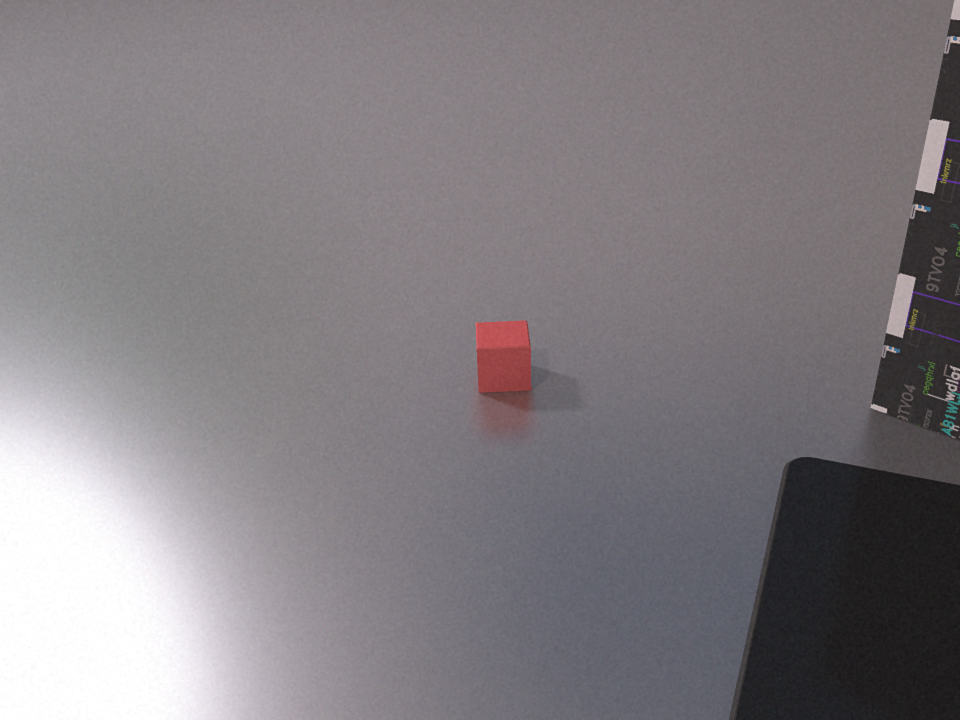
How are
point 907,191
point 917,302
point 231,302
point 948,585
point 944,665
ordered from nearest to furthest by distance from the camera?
point 944,665 → point 948,585 → point 917,302 → point 231,302 → point 907,191

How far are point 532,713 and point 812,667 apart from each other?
8.7cm

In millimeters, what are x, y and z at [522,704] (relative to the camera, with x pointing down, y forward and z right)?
(107, 302, 13)

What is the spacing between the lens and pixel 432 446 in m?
0.419

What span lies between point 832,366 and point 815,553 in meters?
0.144

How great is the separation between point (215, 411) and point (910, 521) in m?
0.296

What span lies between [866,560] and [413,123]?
1.863ft

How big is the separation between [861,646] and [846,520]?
0.200 ft

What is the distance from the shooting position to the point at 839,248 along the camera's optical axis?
1.876ft

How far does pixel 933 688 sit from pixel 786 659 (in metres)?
0.042

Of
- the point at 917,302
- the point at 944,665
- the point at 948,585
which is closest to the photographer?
the point at 944,665

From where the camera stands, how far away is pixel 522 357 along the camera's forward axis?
1.456ft

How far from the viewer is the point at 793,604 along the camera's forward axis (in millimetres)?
323

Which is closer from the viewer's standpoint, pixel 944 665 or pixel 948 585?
pixel 944 665

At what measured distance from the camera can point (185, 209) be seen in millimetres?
662

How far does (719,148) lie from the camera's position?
28.57 inches

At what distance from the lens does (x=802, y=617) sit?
0.318 m

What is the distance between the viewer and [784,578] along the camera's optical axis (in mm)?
333

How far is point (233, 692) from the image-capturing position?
0.310m

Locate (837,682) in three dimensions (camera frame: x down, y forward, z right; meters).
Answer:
(0.097, 0.295, 0.108)

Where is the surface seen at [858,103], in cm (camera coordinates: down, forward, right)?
(-21.2, 80.6, 31.3)

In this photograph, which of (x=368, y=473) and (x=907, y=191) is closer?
(x=368, y=473)
